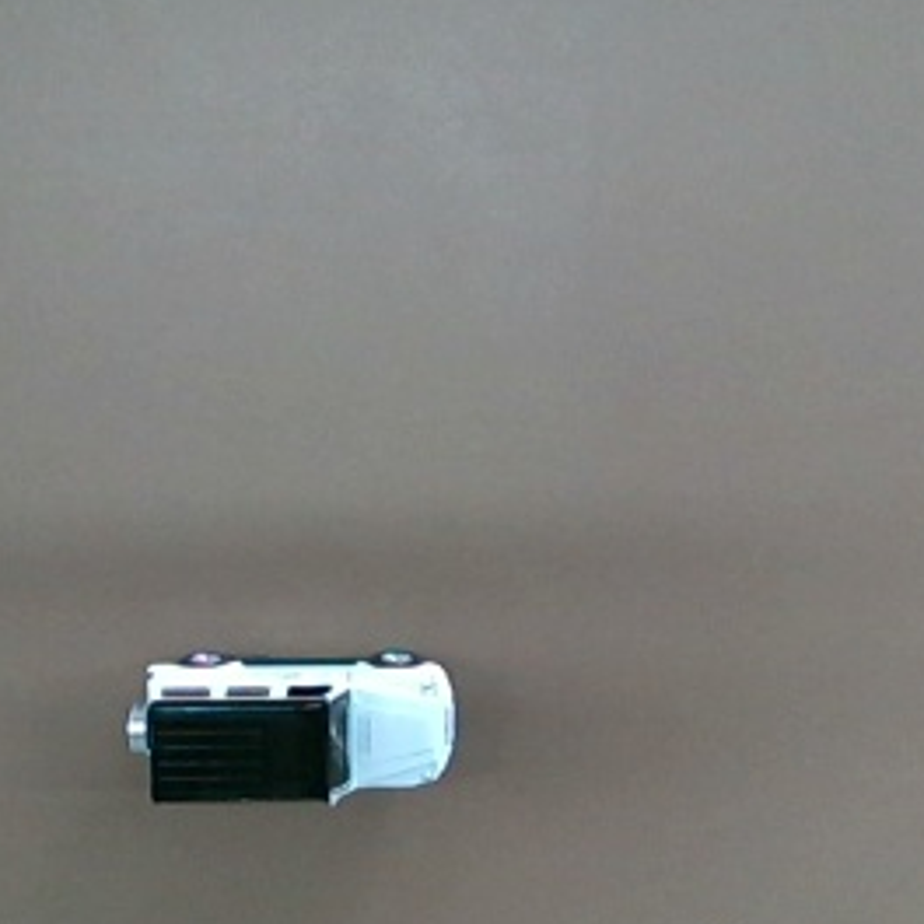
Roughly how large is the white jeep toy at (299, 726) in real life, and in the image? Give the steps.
Real size ≈ 13.1 cm
Edge pixels: (127, 726), (453, 726)
Size in the image = 453 - 127 = 326 px
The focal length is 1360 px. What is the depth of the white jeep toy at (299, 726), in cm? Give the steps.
Depth = focal length * real size / size in the image = 1360 * 13.1 / 326 = 54.7 cm
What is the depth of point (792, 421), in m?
0.57
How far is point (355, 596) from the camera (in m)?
0.57
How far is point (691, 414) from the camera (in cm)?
56.6
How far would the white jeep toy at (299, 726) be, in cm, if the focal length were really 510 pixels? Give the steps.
Depth = focal length * real size / size in the image = 510 * 13.1 / 326 = 20.5 cm
